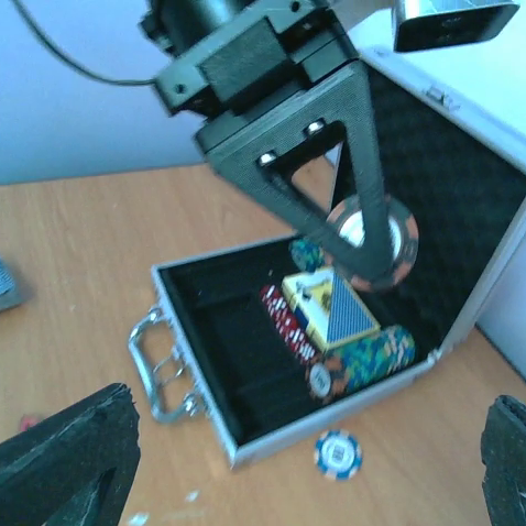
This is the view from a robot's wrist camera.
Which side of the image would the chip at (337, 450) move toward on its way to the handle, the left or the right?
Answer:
left
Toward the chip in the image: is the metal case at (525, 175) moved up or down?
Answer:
down
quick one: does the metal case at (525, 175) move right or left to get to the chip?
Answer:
left
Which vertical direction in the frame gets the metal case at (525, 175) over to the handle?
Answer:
down
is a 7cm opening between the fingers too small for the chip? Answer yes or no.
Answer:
no
